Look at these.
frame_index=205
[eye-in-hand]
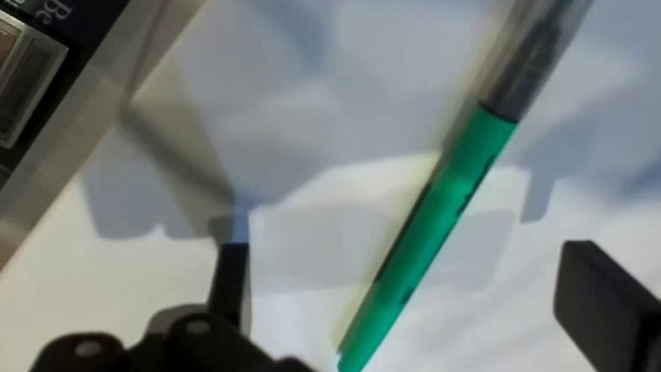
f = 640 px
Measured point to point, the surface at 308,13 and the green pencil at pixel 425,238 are three inches apart.
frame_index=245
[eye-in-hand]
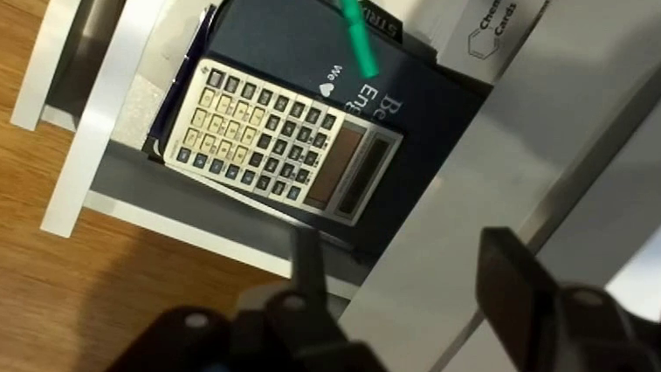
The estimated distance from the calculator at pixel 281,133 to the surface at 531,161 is six inches.
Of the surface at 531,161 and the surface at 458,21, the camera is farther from the surface at 458,21.
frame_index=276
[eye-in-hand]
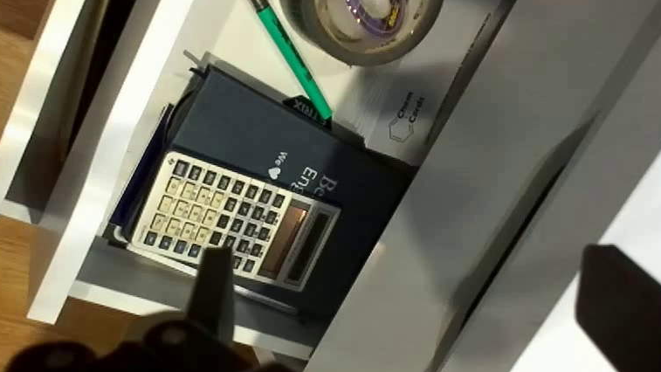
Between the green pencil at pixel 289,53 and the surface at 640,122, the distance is nine inches.
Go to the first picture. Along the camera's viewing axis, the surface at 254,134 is six inches out.
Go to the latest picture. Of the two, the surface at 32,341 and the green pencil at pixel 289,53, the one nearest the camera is the green pencil at pixel 289,53.
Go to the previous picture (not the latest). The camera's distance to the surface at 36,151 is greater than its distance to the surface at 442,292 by twenty-four inches.
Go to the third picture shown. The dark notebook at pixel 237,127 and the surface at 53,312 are six inches apart.
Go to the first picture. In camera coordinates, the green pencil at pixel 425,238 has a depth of seven inches.
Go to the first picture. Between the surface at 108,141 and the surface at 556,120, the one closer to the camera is the surface at 108,141.
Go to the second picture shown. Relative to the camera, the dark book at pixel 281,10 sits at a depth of fourteen inches.
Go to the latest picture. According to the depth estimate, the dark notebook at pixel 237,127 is seventeen inches from the camera.
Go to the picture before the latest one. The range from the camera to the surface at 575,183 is ten inches.
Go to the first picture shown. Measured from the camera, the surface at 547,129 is seven inches away.
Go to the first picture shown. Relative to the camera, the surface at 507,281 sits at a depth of eight inches.
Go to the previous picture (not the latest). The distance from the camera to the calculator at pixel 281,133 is fifteen inches.
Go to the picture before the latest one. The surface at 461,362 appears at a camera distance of ten inches.
